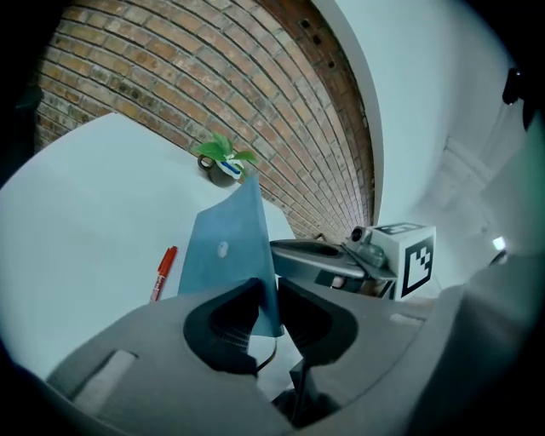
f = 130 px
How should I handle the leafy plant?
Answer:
Gently, without bending the leaves.
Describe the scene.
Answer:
A gripper with dark fingers is at a blue, sheet-like object above a white table. A red pen-like item and a green plant in a dark pot are also on the table. A curved-looking wall and a pale room fill the background.
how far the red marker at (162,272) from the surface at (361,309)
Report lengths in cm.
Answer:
20.4 cm.
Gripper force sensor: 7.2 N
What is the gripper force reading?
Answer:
7.2 N
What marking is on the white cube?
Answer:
It has a black and white square code pattern, like a fiducial tag.
